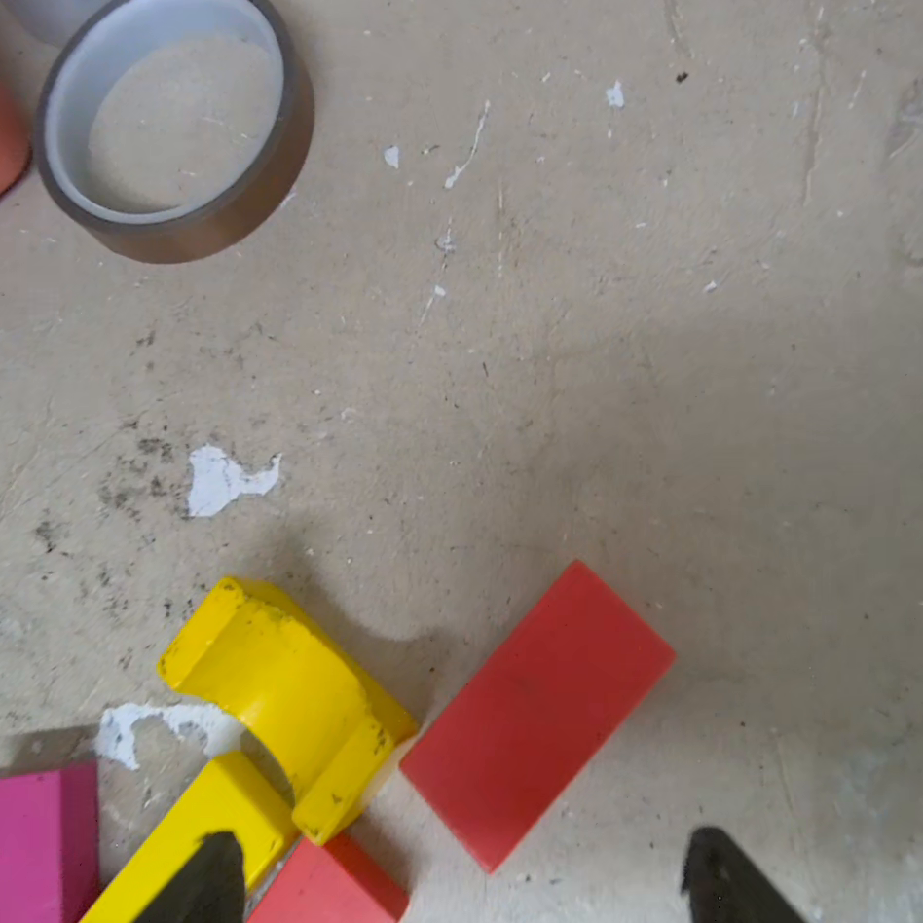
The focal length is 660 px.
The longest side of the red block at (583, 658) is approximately 0.060 metres.
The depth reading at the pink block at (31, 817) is 0.174 metres.
